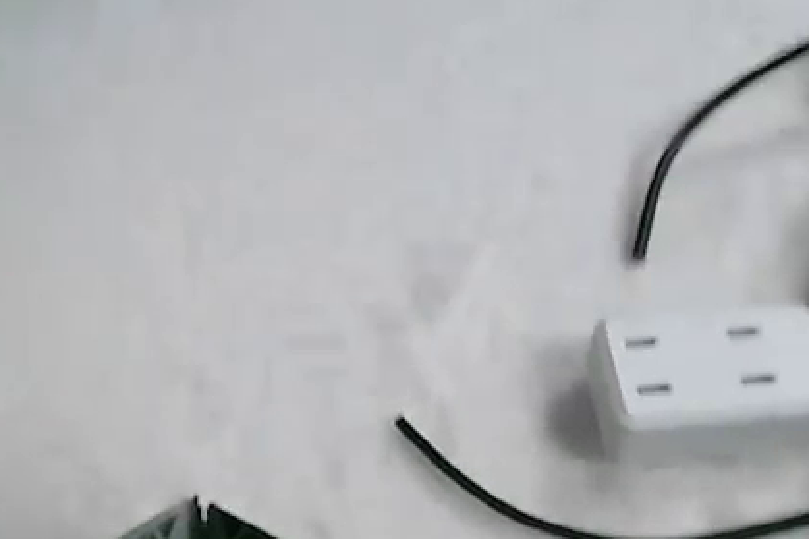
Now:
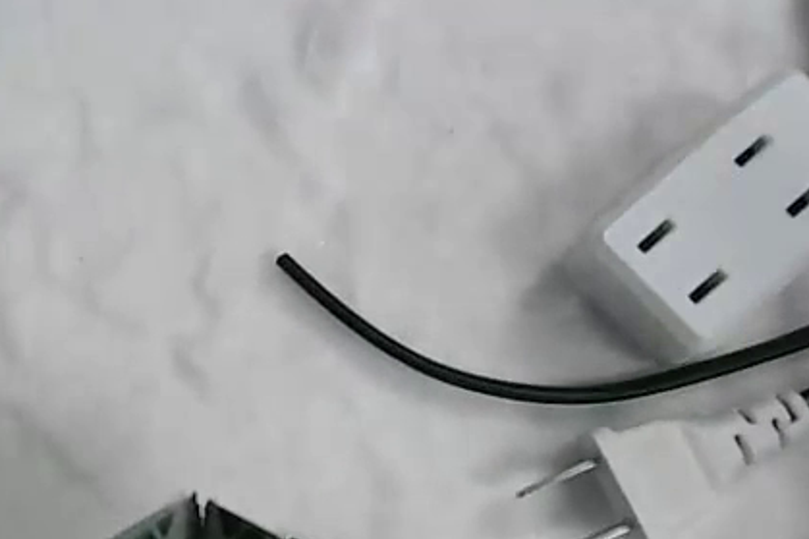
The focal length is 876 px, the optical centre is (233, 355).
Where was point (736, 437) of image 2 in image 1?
out of view
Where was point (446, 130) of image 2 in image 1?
[528, 354]
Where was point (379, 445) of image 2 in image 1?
out of view
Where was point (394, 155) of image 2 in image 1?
[487, 370]
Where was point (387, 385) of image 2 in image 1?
out of view
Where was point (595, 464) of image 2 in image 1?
out of view
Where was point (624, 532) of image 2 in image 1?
out of view
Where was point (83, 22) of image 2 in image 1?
[257, 274]
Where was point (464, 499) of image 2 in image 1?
out of view
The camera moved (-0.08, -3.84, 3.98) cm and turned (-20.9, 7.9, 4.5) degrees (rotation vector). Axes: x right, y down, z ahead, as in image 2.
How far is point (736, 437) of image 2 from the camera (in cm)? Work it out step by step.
In image 1: out of view, so can't triangulate
Depth ≈ 14.0 cm
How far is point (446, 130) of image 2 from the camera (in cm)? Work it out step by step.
In image 1: (528, 354)
Lens distortion: small
With the camera's turn undone = (528, 354) rotated by (20.9, -7.9, -4.5) degrees = (400, 5)
Parallax in y = 5 - 130 = -125 px
Pixels from centre = 5 - 355 = -350 px
Depth = (focal length * move down - pixels from centre * move ahead) / parallax = (876 * (-3.84) - (-350) * 3.98) / (-125) = (-3363.84 - (-1393)) / (-125) = -1970.84 / (-125) = 15.8 cm
